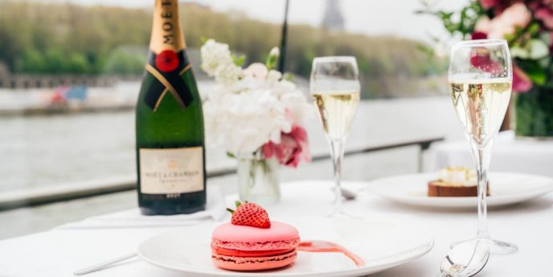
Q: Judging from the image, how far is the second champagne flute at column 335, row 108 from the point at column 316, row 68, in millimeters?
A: 57
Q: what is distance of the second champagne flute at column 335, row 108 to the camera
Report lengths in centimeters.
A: 114.0
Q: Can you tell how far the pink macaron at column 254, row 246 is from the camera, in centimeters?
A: 84.8
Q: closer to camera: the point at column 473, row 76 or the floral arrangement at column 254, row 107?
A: point at column 473, row 76
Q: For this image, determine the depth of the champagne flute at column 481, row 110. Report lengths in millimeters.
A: 971
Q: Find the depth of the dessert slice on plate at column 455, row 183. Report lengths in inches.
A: 47.3
